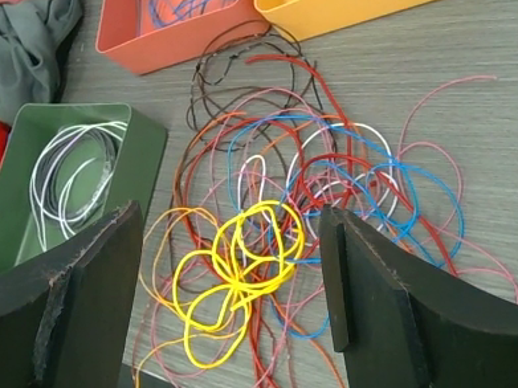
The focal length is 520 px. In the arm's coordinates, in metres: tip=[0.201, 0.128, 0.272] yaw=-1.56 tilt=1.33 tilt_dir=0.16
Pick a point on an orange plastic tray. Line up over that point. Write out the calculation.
Orange plastic tray: pixel (149, 50)
Spot straight below the gripper: (434, 314)
Offset right in the image ≈ -0.236 m
Offset up in the image ≈ 0.272 m
Image right, in the arm's axes = (cos(yaw), sin(yaw)) = (cos(-1.56), sin(-1.56)) = (0.011, -1.000)
Image up, in the arm's axes = (-sin(yaw), cos(yaw)) = (1.000, 0.011)
Move = offset right · image right + offset up · image up = -0.236 · (0.011, -1.000) + 0.272 · (1.000, 0.011) = (0.269, 0.239) m
Target = tip + move = (0.201, 0.128) + (0.269, 0.239) = (0.470, 0.367) m
Distance to move = √(0.269² + 0.239²) = 0.360 m
Lined up to begin with (within 0.02 m)? 0.360 ≥ 0.02, so no
